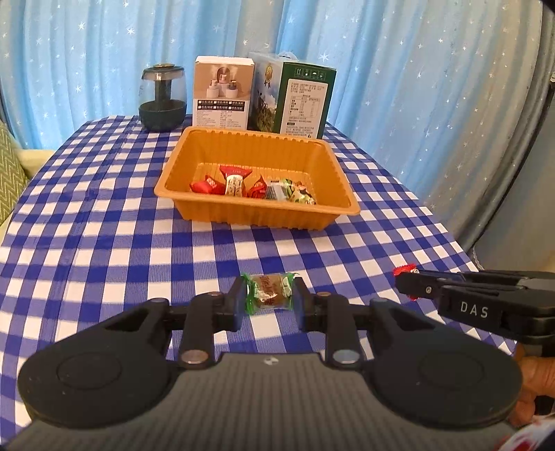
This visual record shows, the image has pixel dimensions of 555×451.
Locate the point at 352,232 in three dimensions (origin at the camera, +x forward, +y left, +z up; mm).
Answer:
(395, -130, -21)

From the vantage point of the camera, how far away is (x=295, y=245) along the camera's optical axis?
1.172 ft

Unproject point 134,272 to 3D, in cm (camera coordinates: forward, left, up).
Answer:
(27.8, 16.5, -6.4)

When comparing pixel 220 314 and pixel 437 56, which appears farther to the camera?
pixel 437 56

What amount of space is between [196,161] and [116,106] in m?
0.668

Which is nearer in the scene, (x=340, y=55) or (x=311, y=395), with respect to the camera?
(x=311, y=395)

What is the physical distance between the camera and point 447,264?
1.196ft

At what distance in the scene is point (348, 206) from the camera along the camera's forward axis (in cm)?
34.7

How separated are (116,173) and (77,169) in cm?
10.7

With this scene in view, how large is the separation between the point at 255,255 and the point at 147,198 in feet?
0.657

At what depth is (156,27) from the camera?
0.616m

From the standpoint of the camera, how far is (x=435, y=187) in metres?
1.086

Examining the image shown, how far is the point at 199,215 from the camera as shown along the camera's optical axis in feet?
1.148

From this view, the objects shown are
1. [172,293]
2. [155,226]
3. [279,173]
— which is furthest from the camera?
[279,173]

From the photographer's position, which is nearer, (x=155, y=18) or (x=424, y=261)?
(x=424, y=261)

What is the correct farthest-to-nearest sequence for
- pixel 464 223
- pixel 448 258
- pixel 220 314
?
pixel 464 223
pixel 448 258
pixel 220 314

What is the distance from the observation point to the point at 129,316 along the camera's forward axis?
0.077m

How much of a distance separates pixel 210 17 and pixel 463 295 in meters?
0.958

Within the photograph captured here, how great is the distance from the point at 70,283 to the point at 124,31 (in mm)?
866

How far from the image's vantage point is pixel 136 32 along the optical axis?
0.622 metres

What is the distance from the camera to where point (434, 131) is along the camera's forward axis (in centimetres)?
85.5

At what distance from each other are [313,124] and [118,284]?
0.497 metres

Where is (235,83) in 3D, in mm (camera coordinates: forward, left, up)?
(521, 78, 306)
